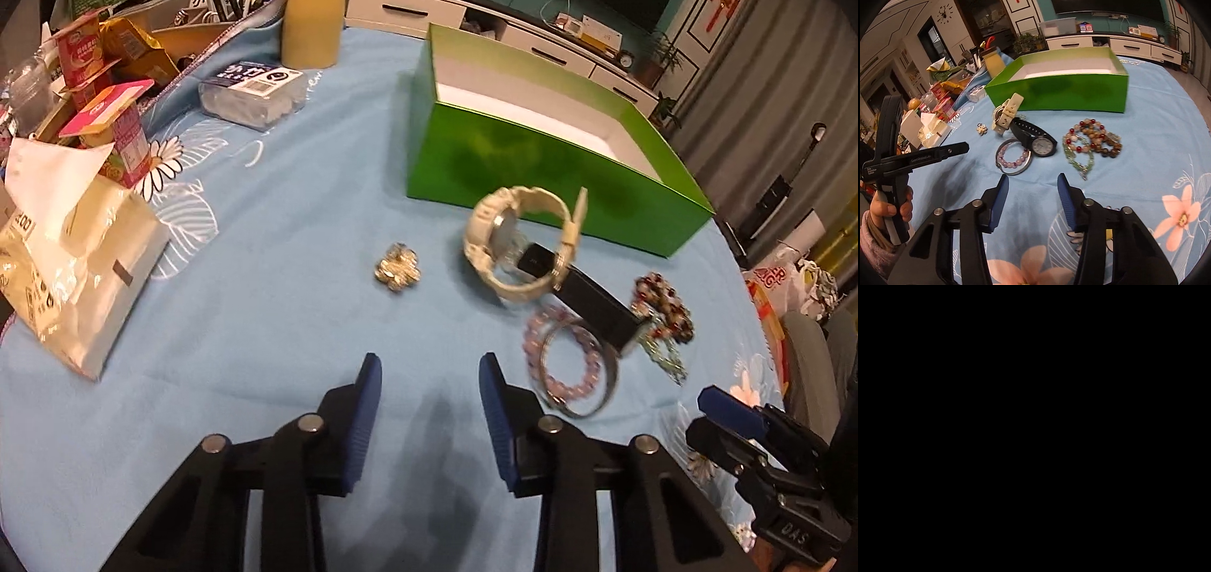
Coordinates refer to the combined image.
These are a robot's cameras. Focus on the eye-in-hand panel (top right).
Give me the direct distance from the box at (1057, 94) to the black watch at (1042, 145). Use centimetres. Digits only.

9.9

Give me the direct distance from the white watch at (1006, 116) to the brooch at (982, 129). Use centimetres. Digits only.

8.5

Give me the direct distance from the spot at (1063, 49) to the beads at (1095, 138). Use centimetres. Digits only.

28.9

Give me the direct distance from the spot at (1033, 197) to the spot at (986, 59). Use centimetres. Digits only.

46.9

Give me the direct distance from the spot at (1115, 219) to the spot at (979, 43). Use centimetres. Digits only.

295.2

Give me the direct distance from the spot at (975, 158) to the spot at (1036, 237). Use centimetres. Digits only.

17.2

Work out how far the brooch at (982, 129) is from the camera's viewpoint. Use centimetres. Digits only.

26.7

